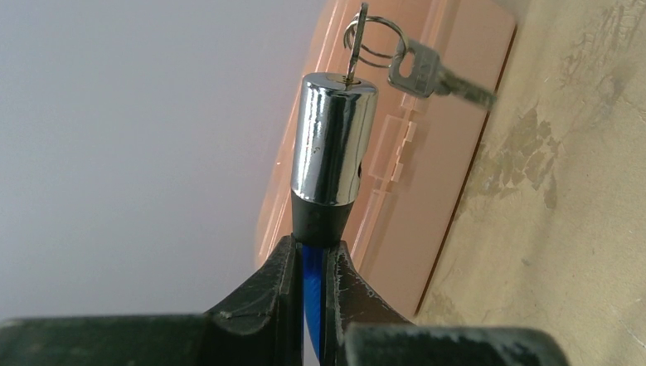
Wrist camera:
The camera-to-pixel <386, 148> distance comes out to 0.386 m.
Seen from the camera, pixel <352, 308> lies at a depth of 0.077 m.
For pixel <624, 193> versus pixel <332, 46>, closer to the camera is pixel <624, 193>.
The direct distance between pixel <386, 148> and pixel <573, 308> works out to 0.220 m.
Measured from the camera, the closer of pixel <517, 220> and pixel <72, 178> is pixel <517, 220>.
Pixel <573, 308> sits 0.259 m from the camera.
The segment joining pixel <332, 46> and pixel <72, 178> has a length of 0.439 m.
